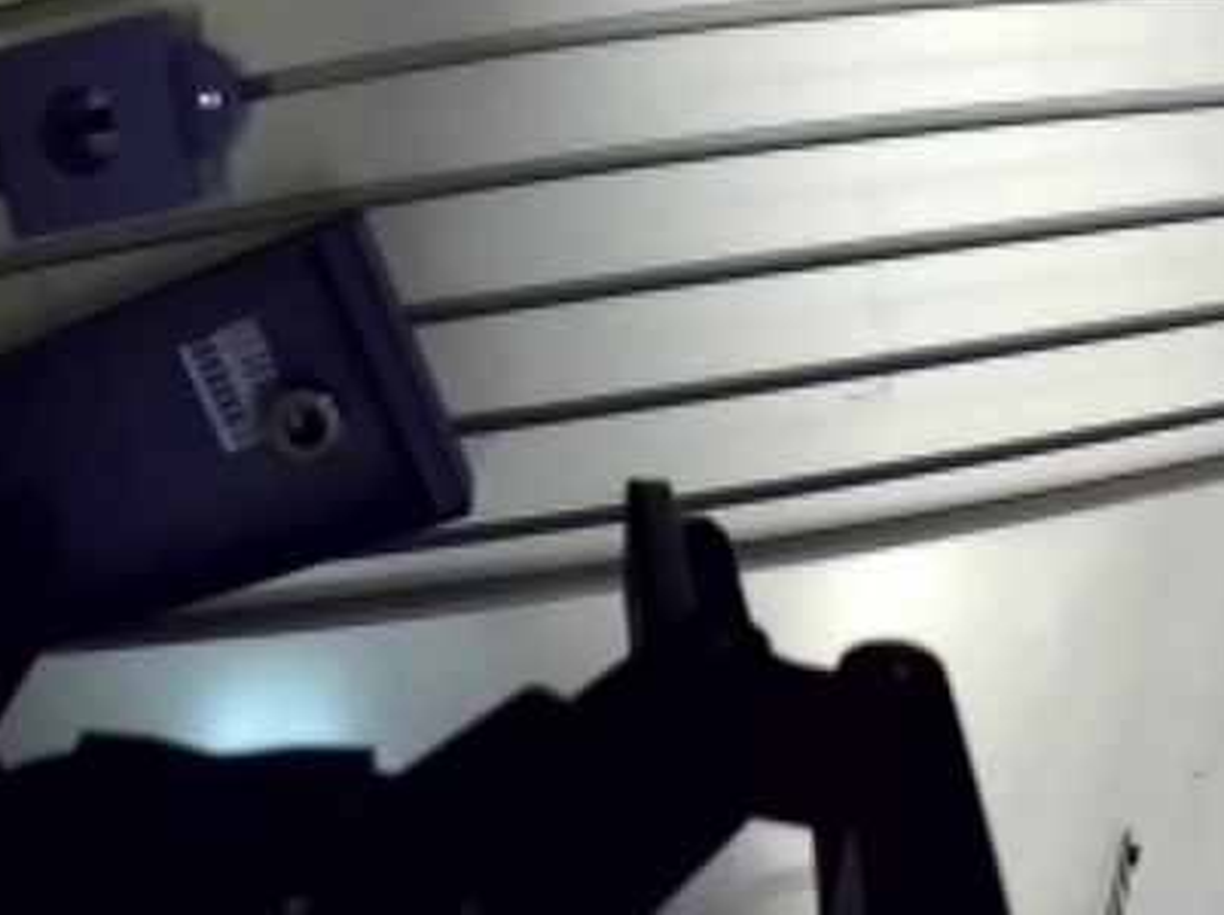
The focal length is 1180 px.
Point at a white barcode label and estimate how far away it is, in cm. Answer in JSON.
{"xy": [227, 358], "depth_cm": 46.0}
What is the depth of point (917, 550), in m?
0.494
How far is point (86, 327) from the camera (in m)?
0.443
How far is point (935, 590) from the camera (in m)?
0.501
